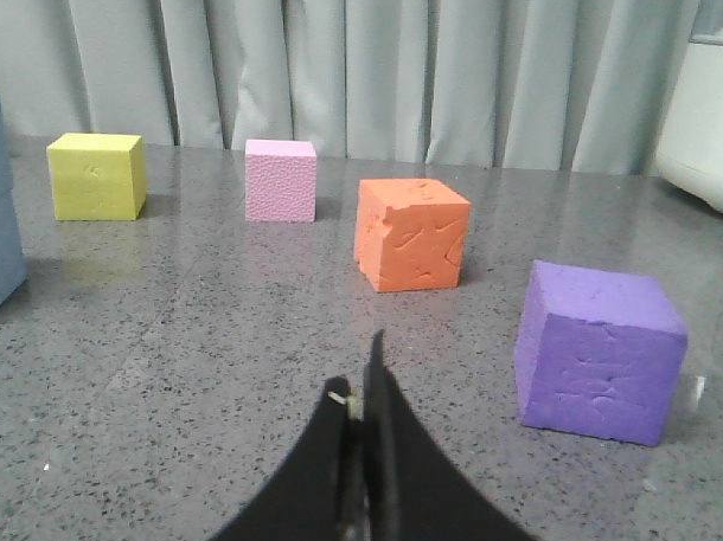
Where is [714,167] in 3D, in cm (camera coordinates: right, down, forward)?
(34.1, -10.0, 57.4)

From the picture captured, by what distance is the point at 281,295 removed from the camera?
379 millimetres

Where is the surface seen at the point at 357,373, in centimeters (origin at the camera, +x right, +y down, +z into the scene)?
(-0.2, 5.3, 30.3)

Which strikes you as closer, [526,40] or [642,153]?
[526,40]

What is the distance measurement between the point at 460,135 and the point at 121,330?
0.53m

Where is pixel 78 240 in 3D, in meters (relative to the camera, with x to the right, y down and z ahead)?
(-0.214, -0.022, 0.440)

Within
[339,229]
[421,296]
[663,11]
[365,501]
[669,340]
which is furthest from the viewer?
[663,11]

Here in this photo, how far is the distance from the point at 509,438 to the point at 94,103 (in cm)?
67.6

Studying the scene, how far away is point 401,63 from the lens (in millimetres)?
711

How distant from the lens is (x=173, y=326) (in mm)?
335

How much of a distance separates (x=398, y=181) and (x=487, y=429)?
204 mm

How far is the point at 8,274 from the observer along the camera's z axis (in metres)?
0.35

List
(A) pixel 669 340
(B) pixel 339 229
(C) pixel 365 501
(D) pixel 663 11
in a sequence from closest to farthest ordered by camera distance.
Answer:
(C) pixel 365 501 < (A) pixel 669 340 < (B) pixel 339 229 < (D) pixel 663 11

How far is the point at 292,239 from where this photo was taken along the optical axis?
0.47m

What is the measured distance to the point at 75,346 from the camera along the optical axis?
1.014 feet

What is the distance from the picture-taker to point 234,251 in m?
0.44

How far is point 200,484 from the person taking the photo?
22.7cm

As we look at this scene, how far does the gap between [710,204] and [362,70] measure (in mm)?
407

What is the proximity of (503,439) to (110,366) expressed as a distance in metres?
0.19

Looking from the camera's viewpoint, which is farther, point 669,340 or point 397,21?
point 397,21

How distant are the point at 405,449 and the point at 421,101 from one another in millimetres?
685

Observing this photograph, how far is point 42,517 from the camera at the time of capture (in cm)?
20.8

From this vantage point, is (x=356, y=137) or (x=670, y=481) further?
(x=356, y=137)
